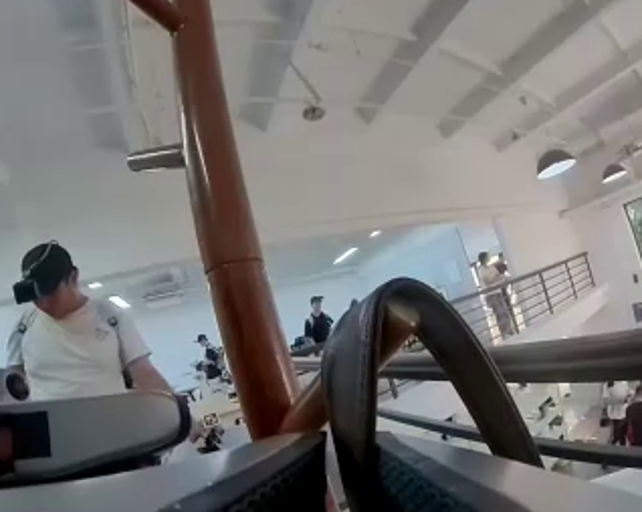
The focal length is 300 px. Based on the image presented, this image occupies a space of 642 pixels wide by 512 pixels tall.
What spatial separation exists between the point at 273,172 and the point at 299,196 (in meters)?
0.419

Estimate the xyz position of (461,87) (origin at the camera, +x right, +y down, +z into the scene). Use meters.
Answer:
(1.823, -2.306, 3.653)

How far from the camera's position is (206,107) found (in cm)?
17.3

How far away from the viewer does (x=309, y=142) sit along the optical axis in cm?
375.1

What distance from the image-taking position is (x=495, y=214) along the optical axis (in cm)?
458.2

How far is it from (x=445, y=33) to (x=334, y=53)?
117.9 centimetres

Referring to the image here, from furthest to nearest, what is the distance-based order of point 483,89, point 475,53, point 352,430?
point 483,89 → point 475,53 → point 352,430

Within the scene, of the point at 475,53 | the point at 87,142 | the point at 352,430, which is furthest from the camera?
the point at 475,53

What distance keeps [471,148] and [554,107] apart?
1.454 m

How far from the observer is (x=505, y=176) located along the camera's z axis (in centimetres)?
476.2

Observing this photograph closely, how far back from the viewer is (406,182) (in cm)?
414.1

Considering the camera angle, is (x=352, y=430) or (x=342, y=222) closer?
(x=352, y=430)

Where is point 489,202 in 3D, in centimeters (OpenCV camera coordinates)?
(271.0, -92.4, 454.9)

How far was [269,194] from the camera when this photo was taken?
139.83 inches

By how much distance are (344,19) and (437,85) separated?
1644 mm

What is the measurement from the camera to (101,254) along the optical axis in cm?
286.4

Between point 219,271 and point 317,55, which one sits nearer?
point 219,271

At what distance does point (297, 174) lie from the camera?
3.682 metres

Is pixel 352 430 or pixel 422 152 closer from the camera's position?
pixel 352 430

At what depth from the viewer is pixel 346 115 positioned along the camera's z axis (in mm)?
3838

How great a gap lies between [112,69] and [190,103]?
2.756m

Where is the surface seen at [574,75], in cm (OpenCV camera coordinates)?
(339.3, -262.5, 316.8)

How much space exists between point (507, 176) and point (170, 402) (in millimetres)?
5911
